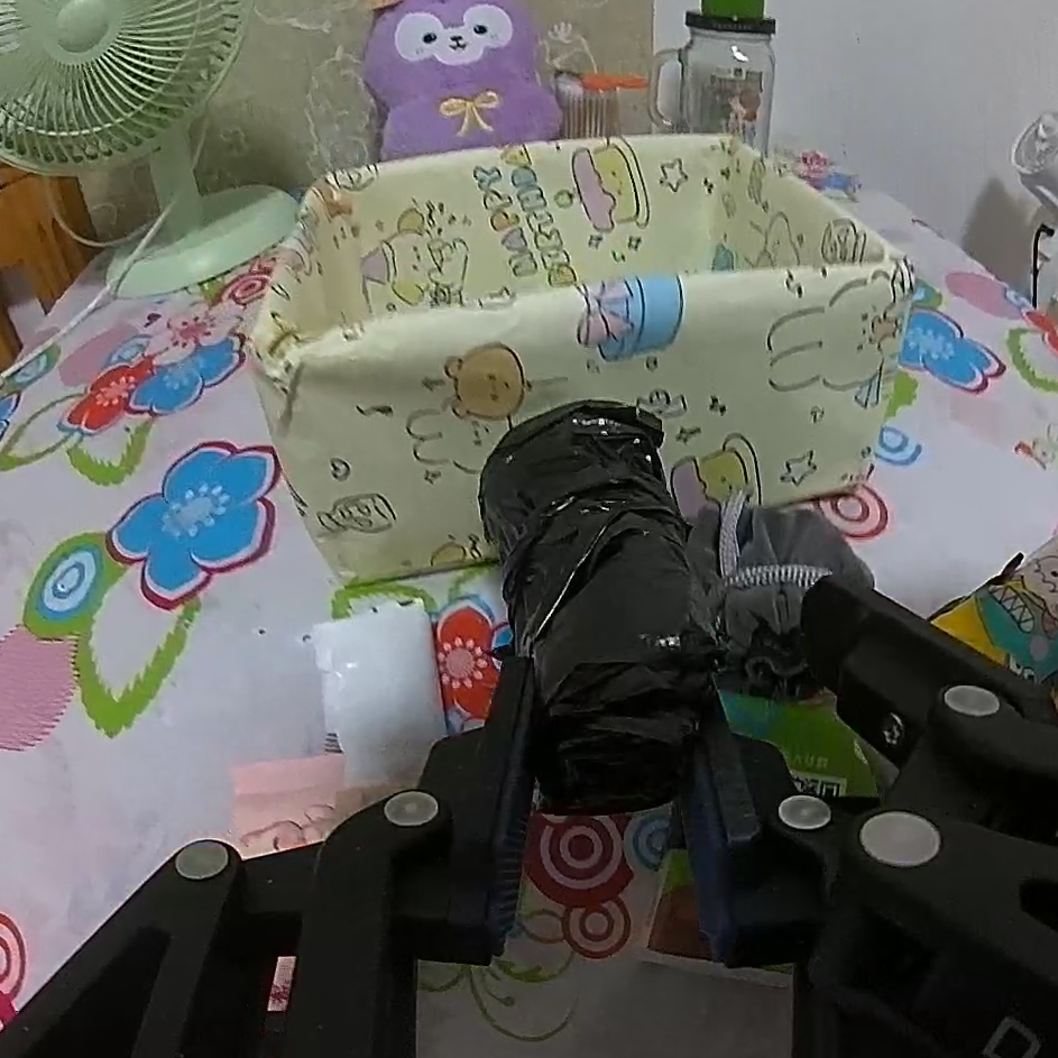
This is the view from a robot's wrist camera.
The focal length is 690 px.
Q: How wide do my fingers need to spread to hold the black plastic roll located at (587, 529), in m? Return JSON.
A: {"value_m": 0.036}
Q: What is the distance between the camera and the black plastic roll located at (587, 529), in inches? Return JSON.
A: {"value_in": 5.3}
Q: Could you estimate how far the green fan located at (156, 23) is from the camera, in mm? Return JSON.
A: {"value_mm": 266}
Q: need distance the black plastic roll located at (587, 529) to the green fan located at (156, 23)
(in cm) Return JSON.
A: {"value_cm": 40.3}
